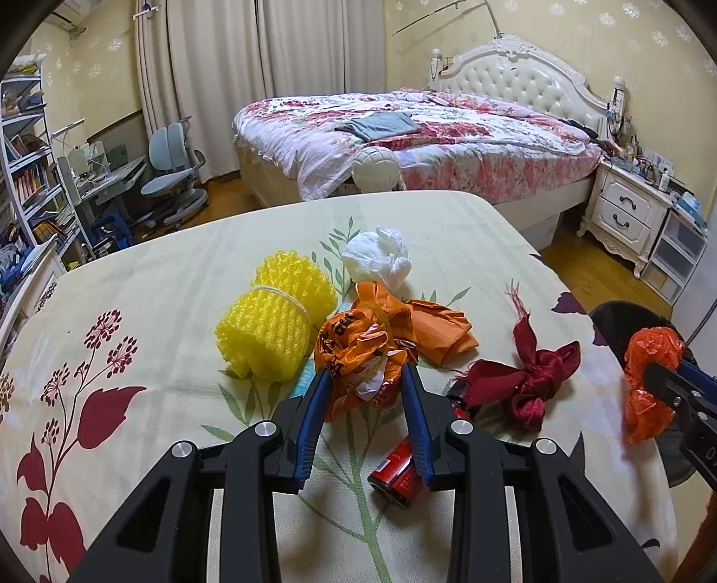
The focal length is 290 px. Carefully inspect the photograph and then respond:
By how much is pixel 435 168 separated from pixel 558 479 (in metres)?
0.663

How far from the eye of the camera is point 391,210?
0.311 m

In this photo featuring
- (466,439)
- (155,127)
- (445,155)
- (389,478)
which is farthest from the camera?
(155,127)

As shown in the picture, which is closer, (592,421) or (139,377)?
(592,421)

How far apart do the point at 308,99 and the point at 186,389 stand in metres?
2.077

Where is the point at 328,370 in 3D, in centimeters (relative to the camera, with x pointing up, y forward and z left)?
(-3.1, 11.0, 1.2)

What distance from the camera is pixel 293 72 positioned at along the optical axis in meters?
2.099

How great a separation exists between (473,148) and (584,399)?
71.5 centimetres

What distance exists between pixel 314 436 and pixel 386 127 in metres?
0.698

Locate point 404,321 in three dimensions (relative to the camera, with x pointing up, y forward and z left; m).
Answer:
(-0.014, 0.133, -0.022)

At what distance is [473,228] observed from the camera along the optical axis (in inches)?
11.02

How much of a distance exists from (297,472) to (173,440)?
119mm

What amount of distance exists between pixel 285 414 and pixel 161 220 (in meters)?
2.483

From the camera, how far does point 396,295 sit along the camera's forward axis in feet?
0.680

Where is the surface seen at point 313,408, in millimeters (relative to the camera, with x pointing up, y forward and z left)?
(-38, 88, 15)

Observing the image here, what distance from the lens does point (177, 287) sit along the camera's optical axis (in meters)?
0.234

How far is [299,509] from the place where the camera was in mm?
102

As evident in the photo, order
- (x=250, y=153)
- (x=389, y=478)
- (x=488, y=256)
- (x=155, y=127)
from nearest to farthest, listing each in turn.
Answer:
(x=389, y=478) < (x=488, y=256) < (x=250, y=153) < (x=155, y=127)

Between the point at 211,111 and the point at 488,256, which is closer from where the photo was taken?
the point at 488,256

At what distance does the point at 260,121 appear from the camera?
1145 millimetres

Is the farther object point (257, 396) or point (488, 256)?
point (488, 256)

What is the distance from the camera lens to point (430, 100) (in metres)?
1.702

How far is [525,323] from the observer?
0.510ft
